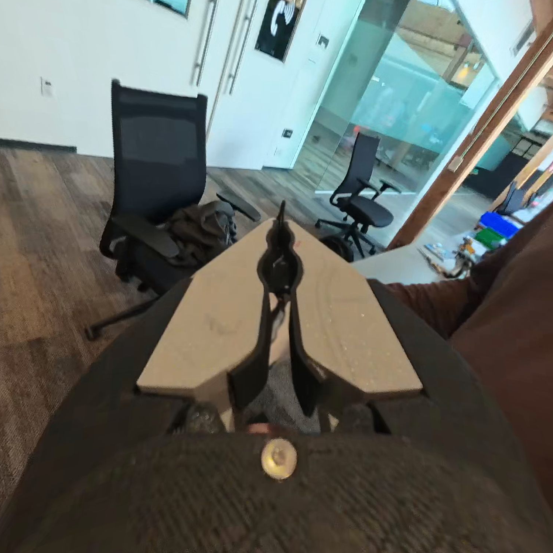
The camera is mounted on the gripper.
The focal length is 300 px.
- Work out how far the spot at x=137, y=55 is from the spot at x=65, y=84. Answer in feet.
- Approx. 2 ft.
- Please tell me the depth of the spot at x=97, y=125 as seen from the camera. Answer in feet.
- Approx. 8 ft.
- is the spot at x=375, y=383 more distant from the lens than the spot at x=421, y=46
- No.
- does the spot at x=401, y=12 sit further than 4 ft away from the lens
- Yes.
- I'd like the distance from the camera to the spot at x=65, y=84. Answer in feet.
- Approx. 7 ft.
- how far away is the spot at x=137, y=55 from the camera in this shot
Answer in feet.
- Approx. 7 ft.
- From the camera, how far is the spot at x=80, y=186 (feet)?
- Approx. 7 ft.
